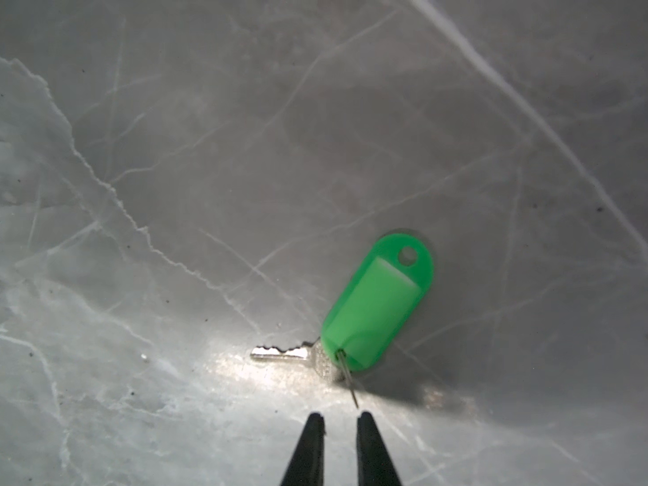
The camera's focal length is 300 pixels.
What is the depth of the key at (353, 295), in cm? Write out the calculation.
True size ≈ 5.4 cm
Edges: (312, 366), (391, 233)
Size in pixels = √((391 − 312)² + (366 − 233)²) = 155 px
Distance = focal length × true size / size in pixels = 300 × 5.4 / 155 = 10.5 cm
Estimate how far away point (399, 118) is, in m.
0.091
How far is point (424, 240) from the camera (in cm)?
9.6
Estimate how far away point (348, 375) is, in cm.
10.7
